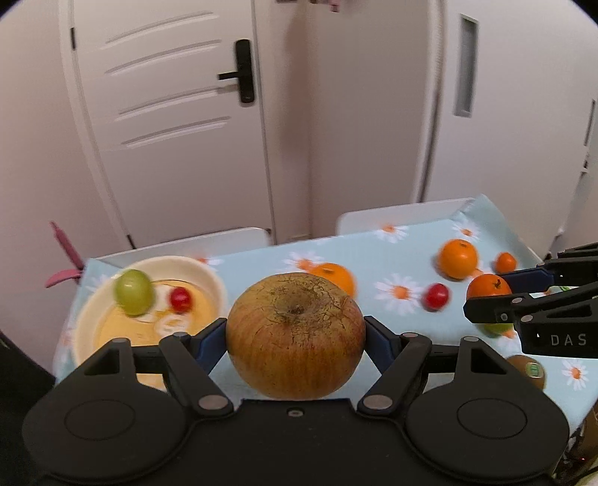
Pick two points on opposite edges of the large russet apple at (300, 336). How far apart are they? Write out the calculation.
Physical size ≈ 6.5 cm
Edge pixels: (225, 336), (366, 336)
Apparent size = 366 − 225 = 141 px
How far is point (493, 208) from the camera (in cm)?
37.6
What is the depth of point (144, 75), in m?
0.806
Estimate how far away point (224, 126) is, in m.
1.039
